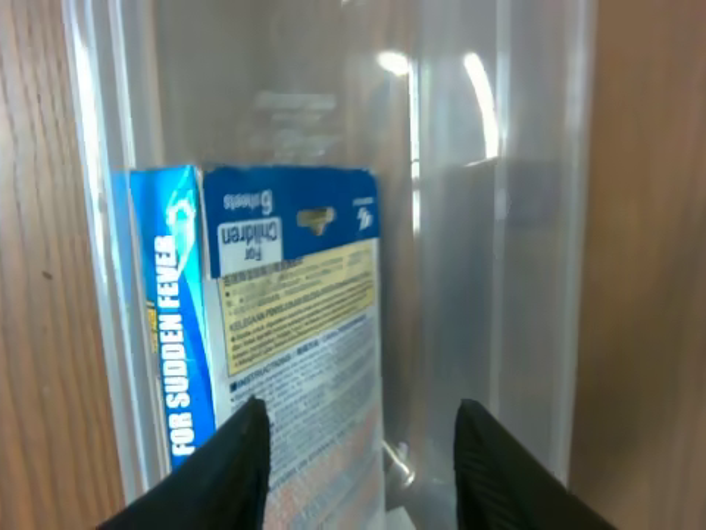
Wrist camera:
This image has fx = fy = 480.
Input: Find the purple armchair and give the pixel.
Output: not in this picture
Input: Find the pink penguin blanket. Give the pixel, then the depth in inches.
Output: pink penguin blanket not visible
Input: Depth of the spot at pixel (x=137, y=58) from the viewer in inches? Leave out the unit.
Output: 7.4
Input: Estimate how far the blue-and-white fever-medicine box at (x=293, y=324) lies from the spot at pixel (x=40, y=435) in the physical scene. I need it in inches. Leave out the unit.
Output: 5.1
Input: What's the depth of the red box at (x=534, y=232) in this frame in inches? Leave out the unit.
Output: no red box in this image
